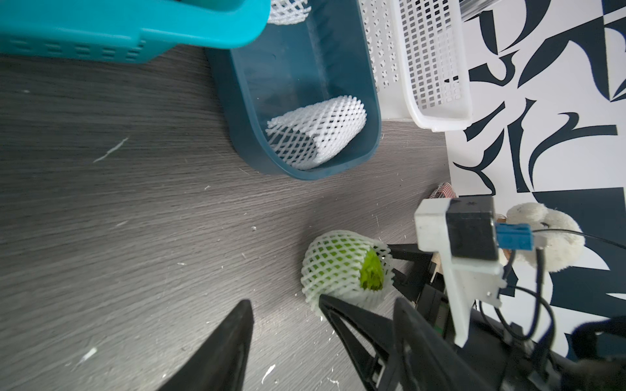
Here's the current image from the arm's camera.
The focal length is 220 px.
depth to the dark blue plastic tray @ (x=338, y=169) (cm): 19.7
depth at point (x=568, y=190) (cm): 50.4
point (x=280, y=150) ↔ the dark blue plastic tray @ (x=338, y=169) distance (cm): 5.5
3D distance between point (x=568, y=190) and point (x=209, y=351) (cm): 75.3
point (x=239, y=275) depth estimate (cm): 19.1
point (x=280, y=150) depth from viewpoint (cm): 19.6
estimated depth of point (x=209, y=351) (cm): 6.5
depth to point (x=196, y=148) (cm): 17.7
